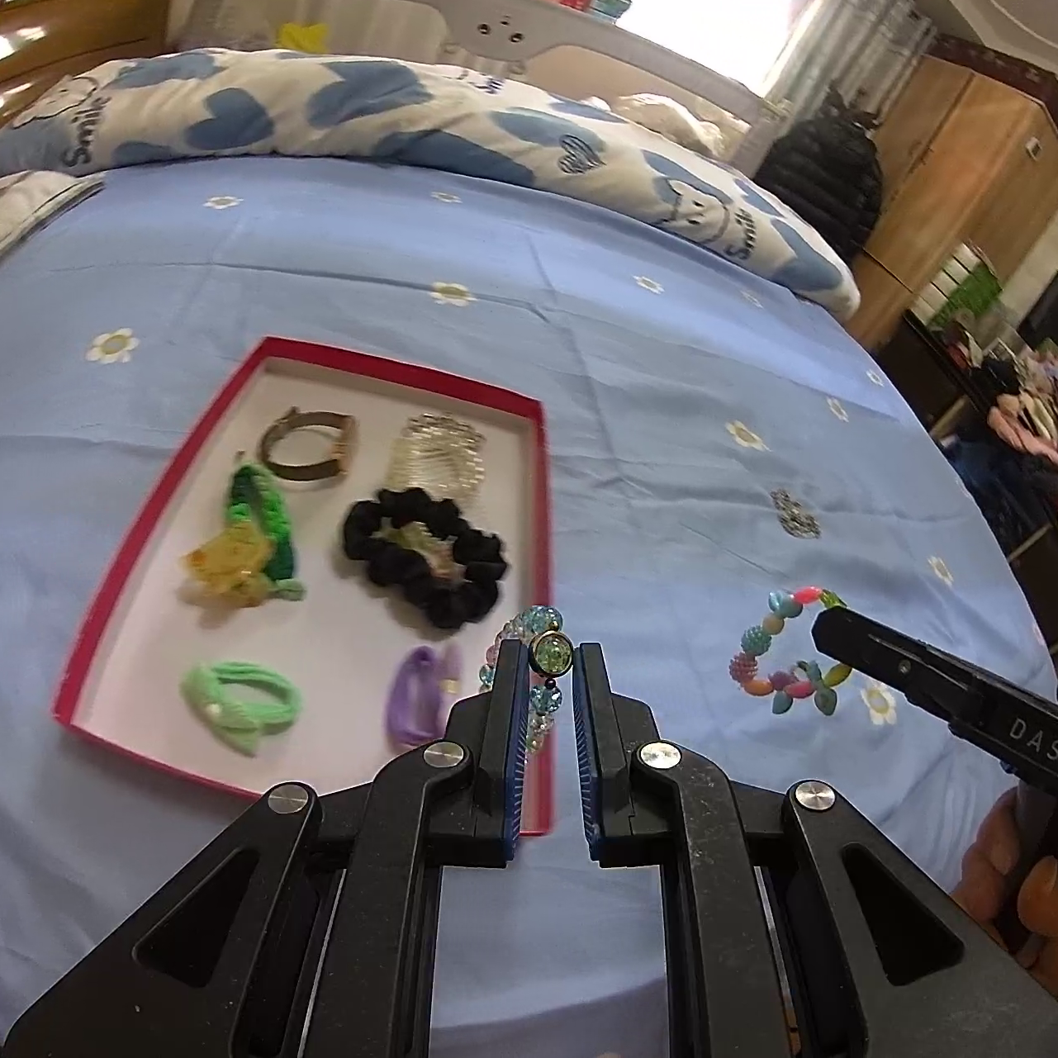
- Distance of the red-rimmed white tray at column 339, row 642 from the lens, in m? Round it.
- 0.23 meters
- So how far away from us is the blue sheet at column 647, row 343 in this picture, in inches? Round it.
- 21 inches
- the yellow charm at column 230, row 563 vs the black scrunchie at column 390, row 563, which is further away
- the black scrunchie
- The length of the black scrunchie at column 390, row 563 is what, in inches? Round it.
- 3 inches
